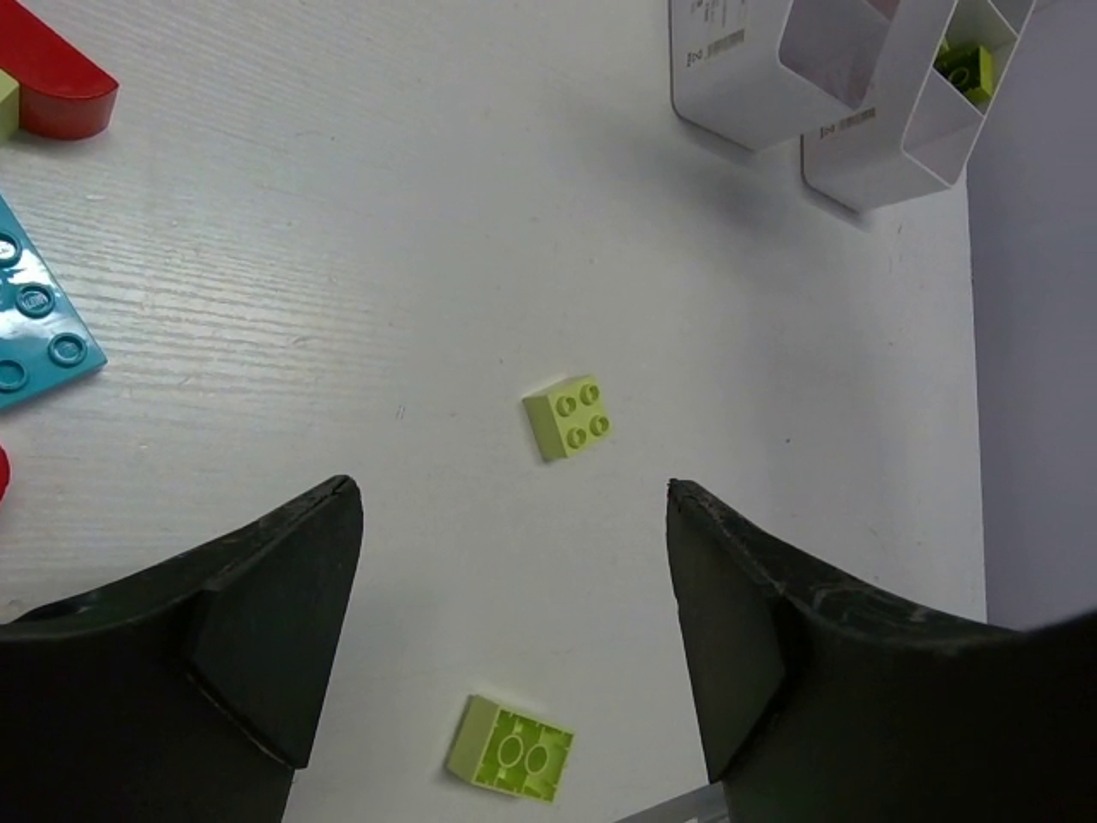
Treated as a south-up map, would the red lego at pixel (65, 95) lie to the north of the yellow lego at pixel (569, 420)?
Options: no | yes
no

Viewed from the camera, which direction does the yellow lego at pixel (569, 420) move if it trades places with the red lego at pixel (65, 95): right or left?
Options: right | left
left

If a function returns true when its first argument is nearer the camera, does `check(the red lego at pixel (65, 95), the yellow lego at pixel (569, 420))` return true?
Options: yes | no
yes

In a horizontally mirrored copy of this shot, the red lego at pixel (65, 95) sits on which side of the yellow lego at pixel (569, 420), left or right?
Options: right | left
right

